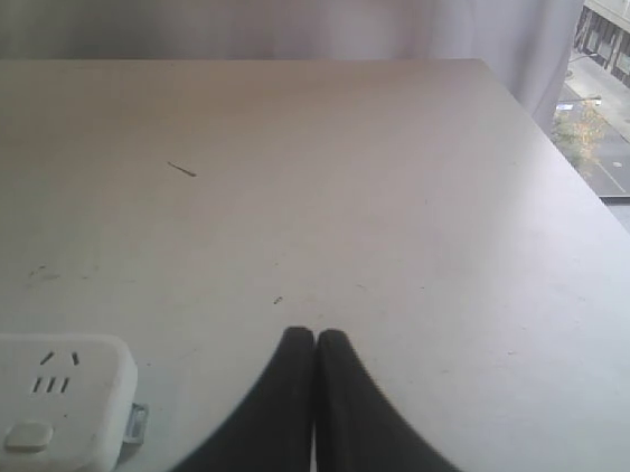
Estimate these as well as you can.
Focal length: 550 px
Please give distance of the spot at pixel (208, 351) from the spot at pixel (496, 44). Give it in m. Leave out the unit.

0.666

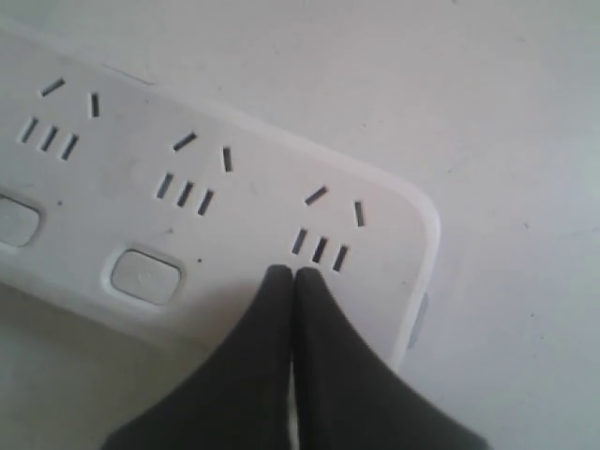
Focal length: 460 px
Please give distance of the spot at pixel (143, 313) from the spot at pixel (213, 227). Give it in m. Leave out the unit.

0.025

